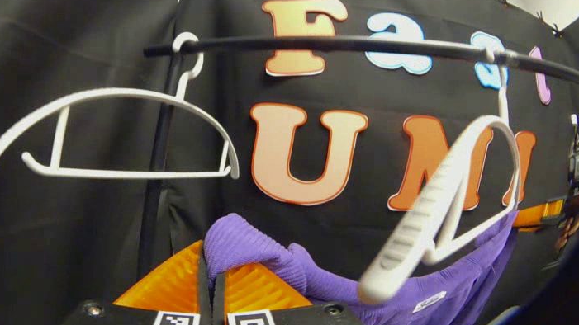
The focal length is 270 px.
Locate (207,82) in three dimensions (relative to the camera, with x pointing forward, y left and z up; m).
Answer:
(0.802, 0.265, 0.298)

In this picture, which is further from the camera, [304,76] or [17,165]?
[304,76]

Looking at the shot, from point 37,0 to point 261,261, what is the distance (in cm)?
50.1

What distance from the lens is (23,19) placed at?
178 millimetres

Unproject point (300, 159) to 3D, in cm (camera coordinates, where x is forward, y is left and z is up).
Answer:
(77.8, -3.2, 0.9)

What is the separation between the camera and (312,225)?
2.563 feet

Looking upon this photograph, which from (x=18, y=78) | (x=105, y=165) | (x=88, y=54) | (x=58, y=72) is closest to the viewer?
(x=18, y=78)

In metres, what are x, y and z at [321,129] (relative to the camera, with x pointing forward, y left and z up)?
(0.767, -0.096, 0.104)

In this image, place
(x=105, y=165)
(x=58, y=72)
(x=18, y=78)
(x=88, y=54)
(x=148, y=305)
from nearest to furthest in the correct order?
(x=148, y=305), (x=18, y=78), (x=58, y=72), (x=88, y=54), (x=105, y=165)

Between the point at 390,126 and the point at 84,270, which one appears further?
the point at 390,126

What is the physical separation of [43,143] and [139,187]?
0.389 meters

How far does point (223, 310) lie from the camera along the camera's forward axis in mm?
78

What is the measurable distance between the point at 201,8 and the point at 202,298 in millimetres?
1036

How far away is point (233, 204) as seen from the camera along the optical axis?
2.696 feet

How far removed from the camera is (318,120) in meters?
0.768

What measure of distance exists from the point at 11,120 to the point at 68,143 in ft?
0.480

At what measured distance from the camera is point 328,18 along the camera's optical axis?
75.9 cm

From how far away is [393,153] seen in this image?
29.36 inches

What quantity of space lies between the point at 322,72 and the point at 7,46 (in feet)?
2.569

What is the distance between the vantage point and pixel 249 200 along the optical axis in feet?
2.658

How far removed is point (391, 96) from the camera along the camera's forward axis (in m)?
0.744

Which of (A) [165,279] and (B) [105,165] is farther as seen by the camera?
(B) [105,165]

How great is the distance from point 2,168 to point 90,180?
0.234 m
